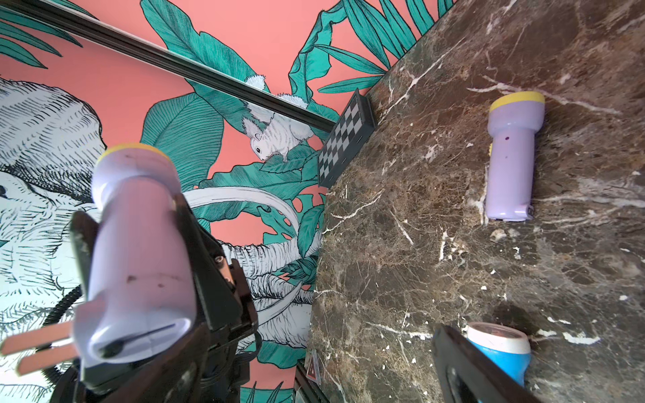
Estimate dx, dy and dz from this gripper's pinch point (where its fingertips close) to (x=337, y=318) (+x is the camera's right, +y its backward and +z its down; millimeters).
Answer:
(42, -426, 189)

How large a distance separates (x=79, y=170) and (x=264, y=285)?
1.690ft

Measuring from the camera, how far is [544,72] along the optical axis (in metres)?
0.249

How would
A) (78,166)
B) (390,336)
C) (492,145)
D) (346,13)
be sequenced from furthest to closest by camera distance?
(78,166)
(346,13)
(390,336)
(492,145)

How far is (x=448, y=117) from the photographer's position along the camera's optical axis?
1.156 feet

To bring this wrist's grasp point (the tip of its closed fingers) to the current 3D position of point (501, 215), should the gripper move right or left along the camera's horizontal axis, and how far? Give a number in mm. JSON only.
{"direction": "right", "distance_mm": 187}

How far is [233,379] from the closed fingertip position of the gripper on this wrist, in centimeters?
17.6

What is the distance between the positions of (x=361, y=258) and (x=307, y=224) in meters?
0.291

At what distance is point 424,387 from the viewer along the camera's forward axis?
0.302m

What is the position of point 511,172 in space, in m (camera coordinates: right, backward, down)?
(0.195, -0.228, -0.033)

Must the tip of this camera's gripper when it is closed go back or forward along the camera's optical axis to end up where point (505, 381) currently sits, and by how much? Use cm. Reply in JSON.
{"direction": "back", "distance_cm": 3.2}

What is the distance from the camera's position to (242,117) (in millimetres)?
702

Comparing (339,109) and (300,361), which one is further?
(339,109)

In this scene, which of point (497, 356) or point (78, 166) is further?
point (78, 166)

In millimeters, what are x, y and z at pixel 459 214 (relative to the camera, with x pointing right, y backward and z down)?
(189, -305, 9)

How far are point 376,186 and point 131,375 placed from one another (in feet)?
1.471

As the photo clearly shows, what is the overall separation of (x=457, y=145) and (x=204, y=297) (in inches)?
14.09

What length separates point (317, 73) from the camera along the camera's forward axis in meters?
0.614

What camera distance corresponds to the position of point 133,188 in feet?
0.418

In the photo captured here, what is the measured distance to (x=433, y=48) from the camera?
16.25 inches

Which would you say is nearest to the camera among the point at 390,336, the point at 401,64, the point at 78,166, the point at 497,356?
the point at 497,356

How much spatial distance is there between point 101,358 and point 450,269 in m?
0.337

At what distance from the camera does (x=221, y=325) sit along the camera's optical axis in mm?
147

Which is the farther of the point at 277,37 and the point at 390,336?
the point at 277,37

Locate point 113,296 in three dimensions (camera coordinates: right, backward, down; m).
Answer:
(-0.076, -0.084, 0.031)

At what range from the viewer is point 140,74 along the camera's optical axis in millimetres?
607

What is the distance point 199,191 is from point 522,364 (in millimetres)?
686
